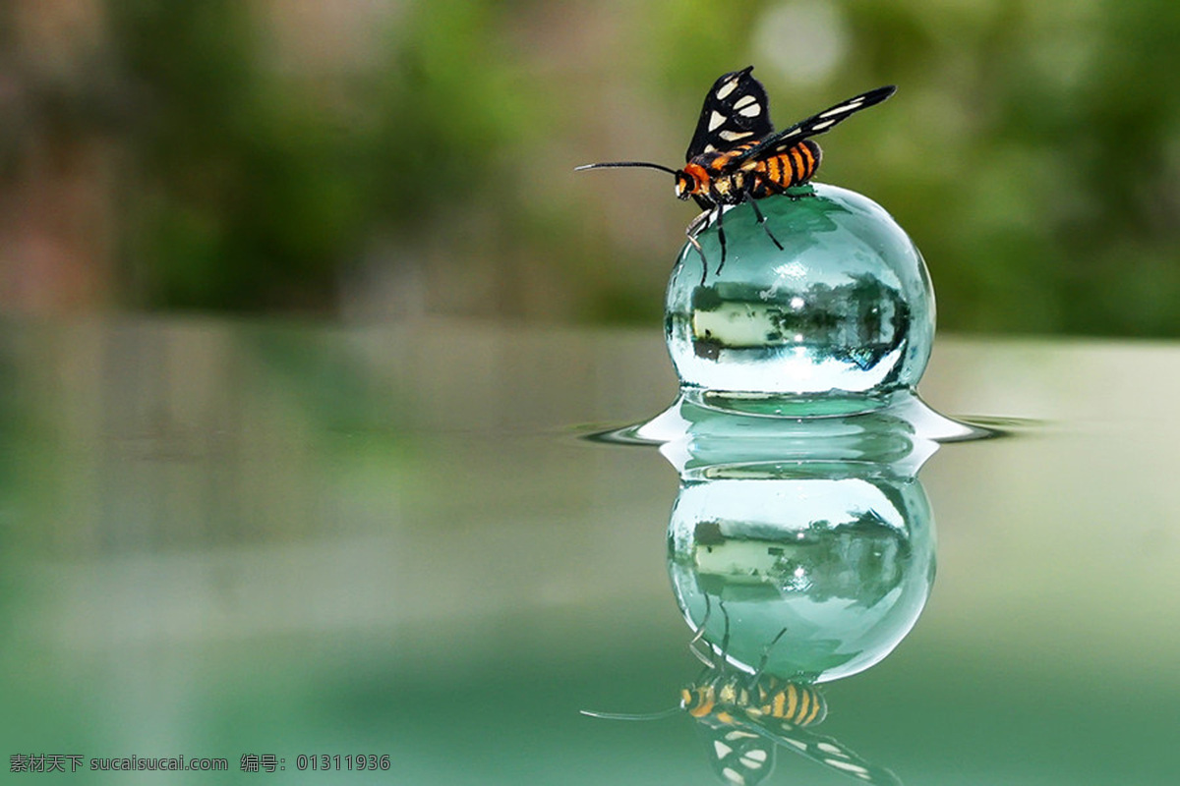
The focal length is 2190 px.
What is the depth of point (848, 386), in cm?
20.5
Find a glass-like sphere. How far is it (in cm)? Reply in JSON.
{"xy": [801, 302], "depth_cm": 19.9}
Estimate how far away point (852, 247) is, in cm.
20.3
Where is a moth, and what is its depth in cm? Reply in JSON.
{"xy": [748, 151], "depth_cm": 20.7}
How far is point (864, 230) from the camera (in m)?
0.20
